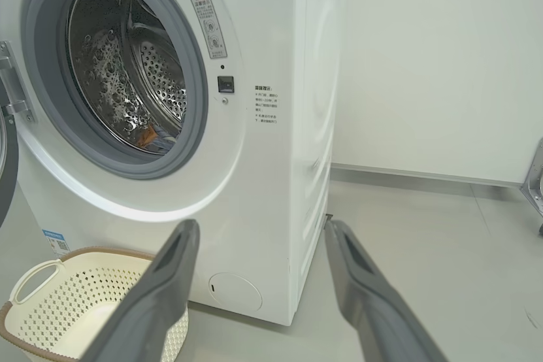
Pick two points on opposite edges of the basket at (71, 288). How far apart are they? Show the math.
Physical size ≈ 21.9 cm
Opposite edges: (24, 352), (102, 248)
Size in the image = √((102 − 24)² + (352 − 248)²) = 130 px
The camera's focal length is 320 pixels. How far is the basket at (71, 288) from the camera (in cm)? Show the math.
Depth = focal length × physical size / size in the image = 320 × 21.9 / 130 = 53.9 cm
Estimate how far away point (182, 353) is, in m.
0.565
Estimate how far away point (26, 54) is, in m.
0.475
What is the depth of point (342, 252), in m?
0.091
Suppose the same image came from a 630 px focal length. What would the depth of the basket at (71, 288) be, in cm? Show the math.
Depth = focal length × physical size / size in the image = 630 × 21.9 / 130 = 106.1 cm
